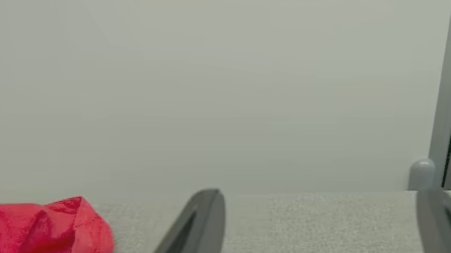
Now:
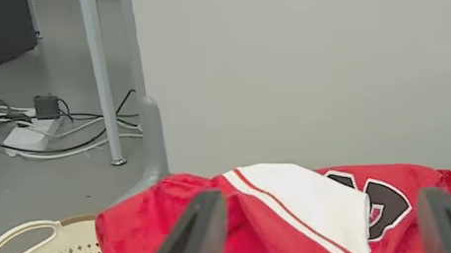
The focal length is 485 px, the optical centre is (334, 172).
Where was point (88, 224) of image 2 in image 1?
out of view
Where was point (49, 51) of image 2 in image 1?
out of view
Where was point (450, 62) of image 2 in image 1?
[142, 66]
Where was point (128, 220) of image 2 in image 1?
out of view
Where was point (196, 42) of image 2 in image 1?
out of view
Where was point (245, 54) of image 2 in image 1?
out of view
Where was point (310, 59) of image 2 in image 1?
out of view
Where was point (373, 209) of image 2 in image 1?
out of view
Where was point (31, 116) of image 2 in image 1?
out of view
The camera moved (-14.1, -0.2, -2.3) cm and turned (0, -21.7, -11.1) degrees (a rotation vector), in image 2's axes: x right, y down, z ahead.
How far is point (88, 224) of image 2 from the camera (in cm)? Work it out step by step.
Same point in image 1: out of view, so can't triangulate
Estimated depth ≈ 76.8 cm
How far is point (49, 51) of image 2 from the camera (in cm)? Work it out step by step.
Same point in image 1: out of view, so can't triangulate
Estimated depth ≈ 204.9 cm
